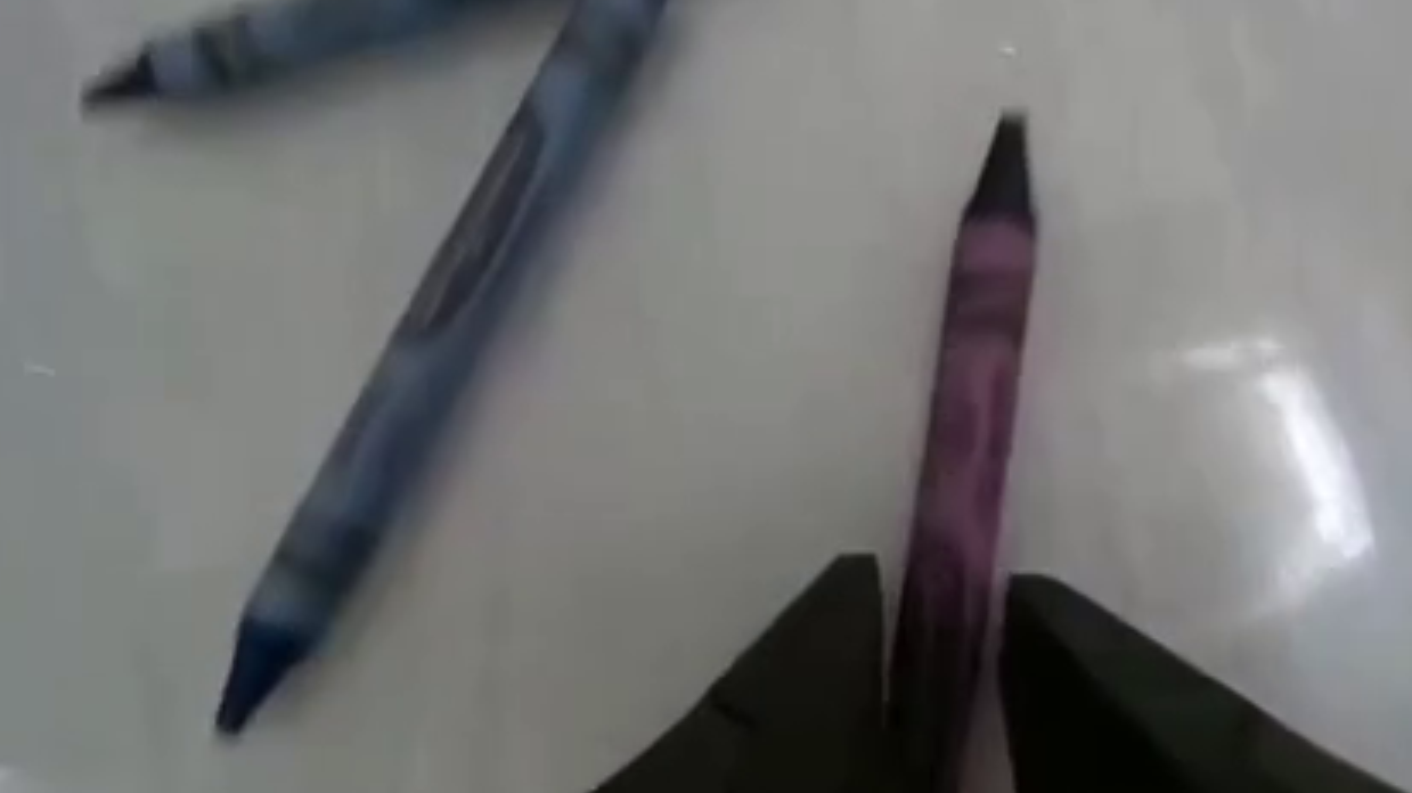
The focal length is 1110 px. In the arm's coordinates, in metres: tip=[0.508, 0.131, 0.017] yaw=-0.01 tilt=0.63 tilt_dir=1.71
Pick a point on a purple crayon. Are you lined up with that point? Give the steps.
Purple crayon: at (958, 384)
Spot straight below the gripper: (965, 609)
Error right in the picture ≈ 0.000 m
Error up in the picture ≈ 0.016 m
Picture right, in the arm's axes = (cos(yaw), sin(yaw)) = (cos(-0.01), sin(-0.01)) = (1.000, -0.010)
Picture up, in the arm's axes = (-sin(yaw), cos(yaw)) = (0.010, 1.000)
Move = error right × picture right + error up × picture up = 0.000 × (1.000, -0.010) + 0.016 × (0.010, 1.000) = (0.000, 0.016) m
New position = tip + move = (0.508, 0.131) + (0.000, 0.016) = (0.508, 0.147) m
Length of the move = √(0.000² + 0.016²) = 0.016 m
Lined up (within 0.02 m)? 0.016 < 0.02, so yes
